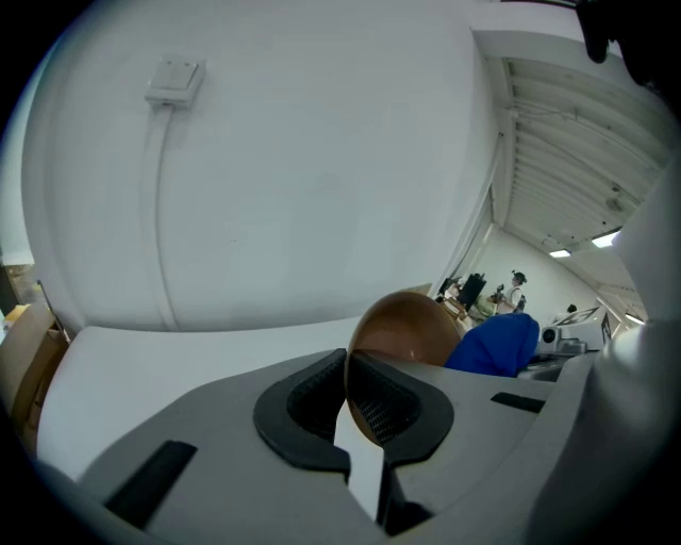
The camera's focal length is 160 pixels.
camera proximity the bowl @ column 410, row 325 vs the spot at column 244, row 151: the bowl @ column 410, row 325
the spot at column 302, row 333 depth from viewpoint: 43.6 centimetres
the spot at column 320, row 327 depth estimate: 48.4 centimetres
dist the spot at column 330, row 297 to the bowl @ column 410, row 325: 50.0 centimetres
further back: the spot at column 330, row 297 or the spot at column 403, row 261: the spot at column 403, row 261
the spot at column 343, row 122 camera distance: 30.8 centimetres
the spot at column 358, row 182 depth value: 42.9 centimetres
